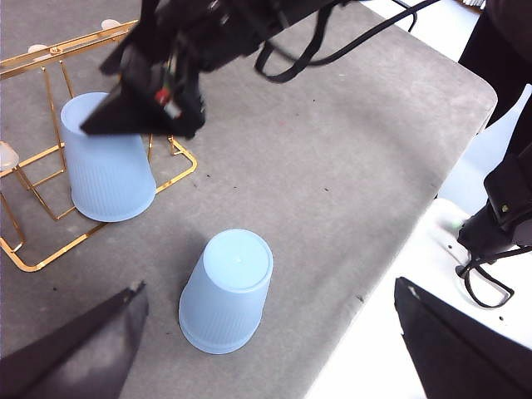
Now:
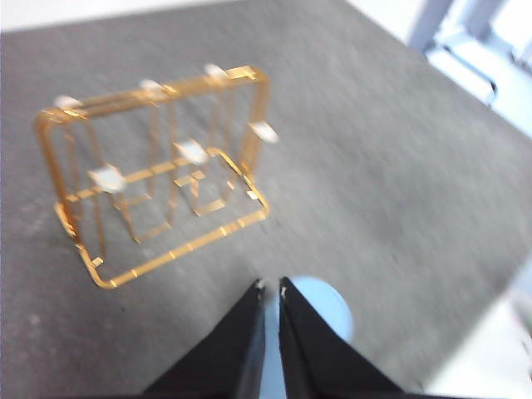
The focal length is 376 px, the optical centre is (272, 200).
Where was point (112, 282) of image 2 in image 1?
[39, 264]
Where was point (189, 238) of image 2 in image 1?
hidden
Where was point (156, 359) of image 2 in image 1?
hidden
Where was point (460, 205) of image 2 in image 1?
[384, 130]
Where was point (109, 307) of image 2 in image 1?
[39, 289]
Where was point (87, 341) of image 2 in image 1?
[22, 326]
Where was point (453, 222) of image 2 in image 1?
[379, 147]
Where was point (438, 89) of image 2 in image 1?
[353, 18]
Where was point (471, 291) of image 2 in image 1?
[401, 208]
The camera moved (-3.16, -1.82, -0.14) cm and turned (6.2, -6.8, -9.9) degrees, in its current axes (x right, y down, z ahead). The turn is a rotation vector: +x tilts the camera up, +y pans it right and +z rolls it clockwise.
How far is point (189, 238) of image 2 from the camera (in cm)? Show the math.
Same point in image 1: hidden, so can't triangulate
Depth ≈ 46.3 cm
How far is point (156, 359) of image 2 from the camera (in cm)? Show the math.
Same point in image 1: hidden, so can't triangulate
Depth ≈ 37.1 cm
